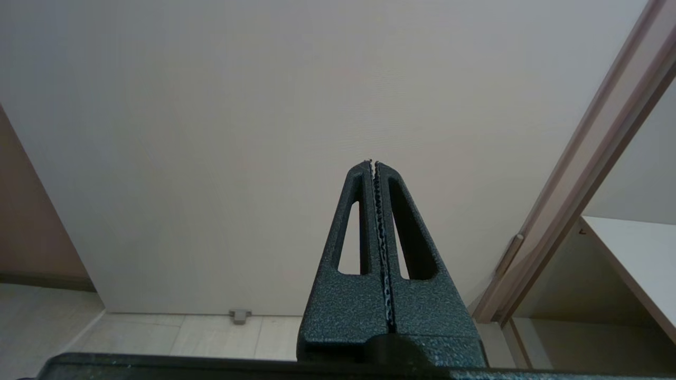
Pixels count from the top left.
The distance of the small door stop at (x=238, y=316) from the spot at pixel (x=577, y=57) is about 85.9 centimeters.
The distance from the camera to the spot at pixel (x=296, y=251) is 72.7 centimeters.
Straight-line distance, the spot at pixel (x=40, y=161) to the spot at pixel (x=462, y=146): 72.4 centimeters.
